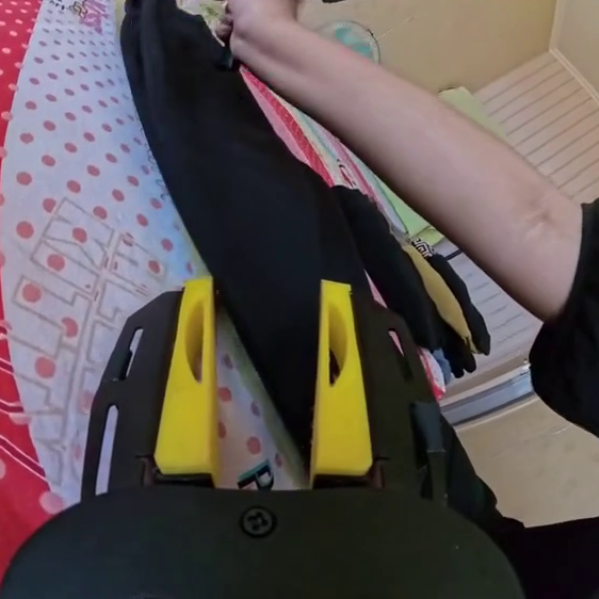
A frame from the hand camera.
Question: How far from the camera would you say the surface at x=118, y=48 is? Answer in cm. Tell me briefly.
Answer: It's 22.8 centimeters away.

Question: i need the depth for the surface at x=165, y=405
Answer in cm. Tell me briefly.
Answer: Looks like 7.2 centimeters.

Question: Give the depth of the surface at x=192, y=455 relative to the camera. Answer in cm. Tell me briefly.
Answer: 6.3 centimeters from the camera.

